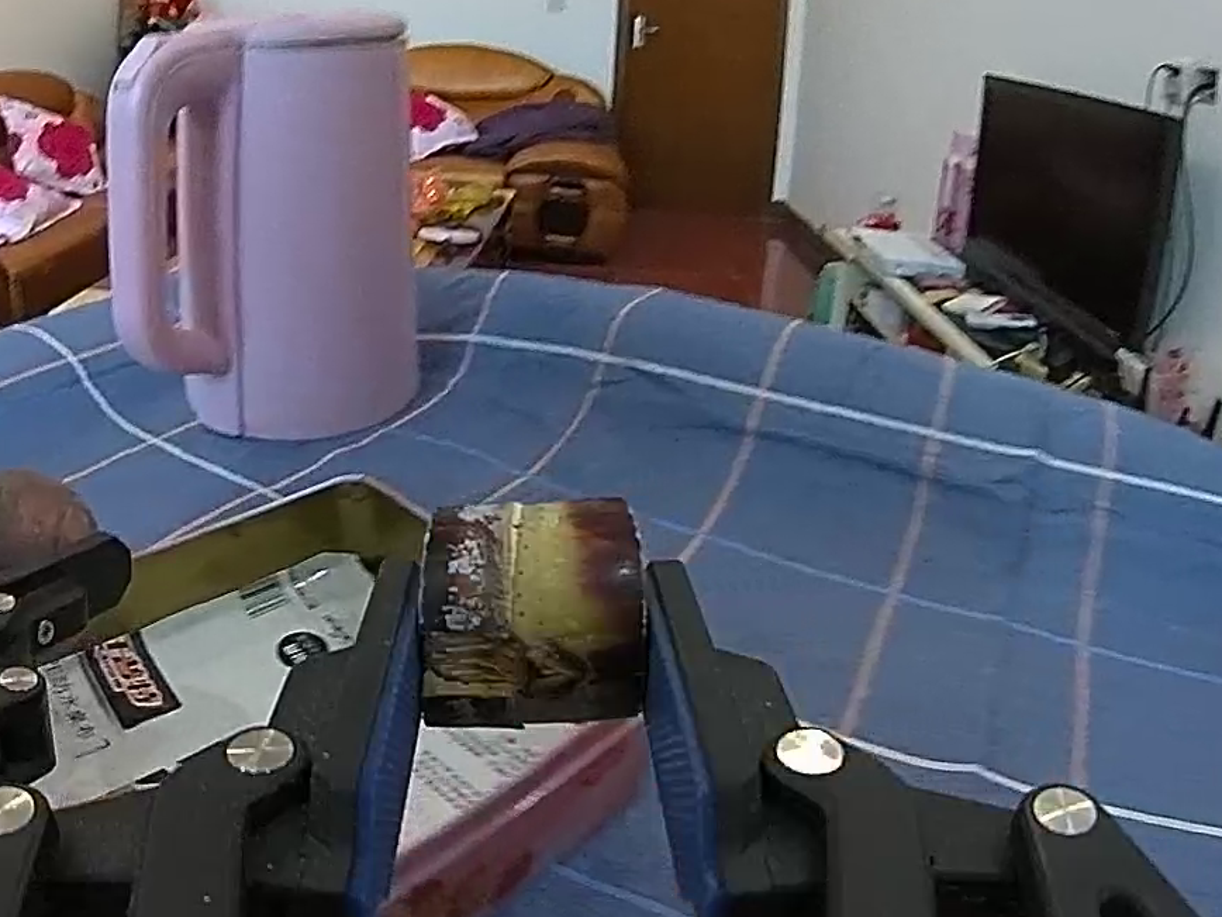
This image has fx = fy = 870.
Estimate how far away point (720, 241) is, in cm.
401.6
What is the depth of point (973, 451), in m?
0.363
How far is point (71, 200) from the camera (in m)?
2.558
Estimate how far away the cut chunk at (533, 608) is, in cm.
11.4
